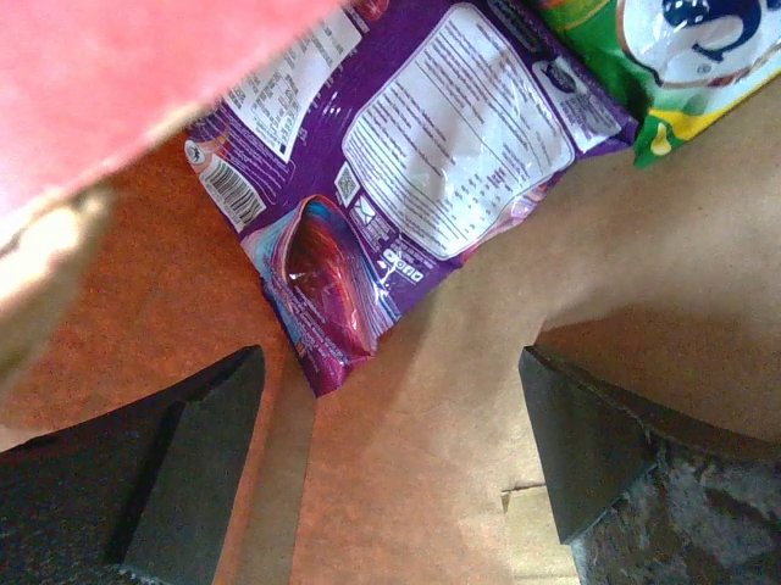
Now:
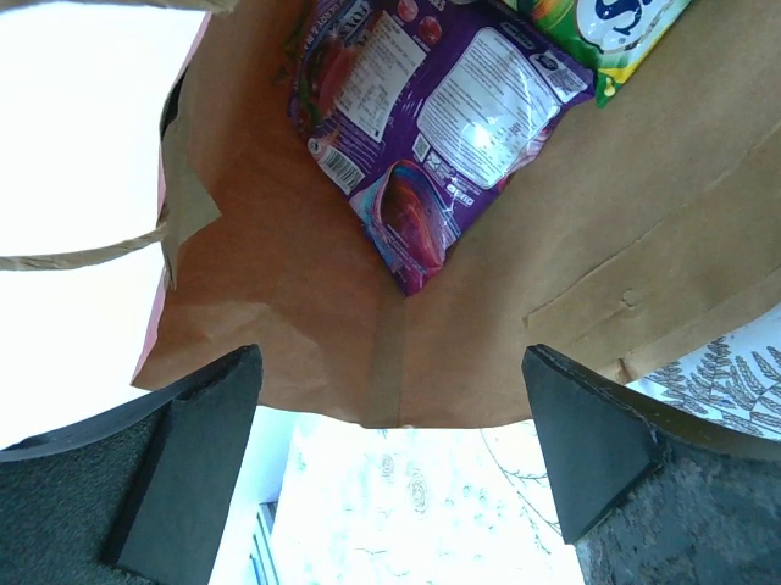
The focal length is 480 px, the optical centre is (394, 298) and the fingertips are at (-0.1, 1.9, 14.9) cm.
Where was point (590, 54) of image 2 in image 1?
[636, 82]
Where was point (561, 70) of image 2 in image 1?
[582, 94]
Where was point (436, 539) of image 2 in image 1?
out of view
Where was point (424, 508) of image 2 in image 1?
out of view
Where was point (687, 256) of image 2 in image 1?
out of view
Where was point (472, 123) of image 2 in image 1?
[429, 162]
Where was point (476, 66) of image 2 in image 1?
[442, 68]
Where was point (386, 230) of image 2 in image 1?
[292, 295]
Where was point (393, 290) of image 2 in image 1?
[299, 384]
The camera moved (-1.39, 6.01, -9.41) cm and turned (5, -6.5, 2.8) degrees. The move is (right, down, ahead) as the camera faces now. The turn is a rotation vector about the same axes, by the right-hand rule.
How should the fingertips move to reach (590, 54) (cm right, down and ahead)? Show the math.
In image 1: (636, 82)
Lens distortion: small
With the camera's turn undone = (636, 82) rotated by (-5, 6.5, -2.8) degrees = (688, 106)
Shift in x = 688 - 590 = 98 px
Pixels from centre = 688 - 394 = 294 px
Depth = (focal length * move right - pixels from centre * move ahead) / shift = (480 * (-1.39) - 294 * (-9.41)) / 98 = (-667.2 - (-2766.54)) / 98 = 2099.34 / 98 = 21.4 cm
Right of the camera ≈ 8.8 cm
Down from the camera ≈ -11.1 cm
From the fingertips = (right, down, depth) - fingertips = (8.8, -11.1, 21.4) - (-0.1, 1.9, 14.9) = (8.9, -13.0, 6.5) cm
Between the fingers? no
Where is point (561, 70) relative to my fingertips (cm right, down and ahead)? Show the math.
In image 1: (582, 94)
Lens distortion: small
With the camera's turn undone = (582, 94) rotated by (-5, 6.5, -2.8) degrees = (631, 123)
Shift in x = 631 - 561 = 70 px
Pixels from centre = 631 - 394 = 237 px
Depth = (focal length * move right - pixels from centre * move ahead) / shift = (480 * (-1.39) - 237 * (-9.41)) / 70 = (-667.2 - (-2230.17)) / 70 = 1562.97 / 70 = 22.3 cm
Right of the camera ≈ 7.9 cm
Down from the camera ≈ -10.8 cm
From the fingertips = (right, down, depth) - fingertips = (7.9, -10.8, 22.3) - (-0.1, 1.9, 14.9) = (8.0, -12.7, 7.4) cm
Between the fingers? no
